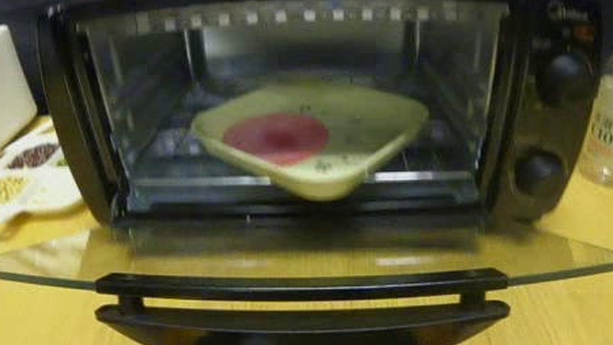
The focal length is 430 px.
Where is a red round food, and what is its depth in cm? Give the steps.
Pixel: (284, 137)
Opposite edges: (222, 139), (328, 139)
Size in pixels = 328 - 222 = 106 px
Real size ~ 7.2 cm
Depth = focal length * real size / size in pixels = 430 * 7.2 / 106 = 29.2 cm
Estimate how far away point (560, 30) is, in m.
0.187
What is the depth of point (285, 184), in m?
0.262
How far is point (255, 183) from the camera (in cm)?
27.9
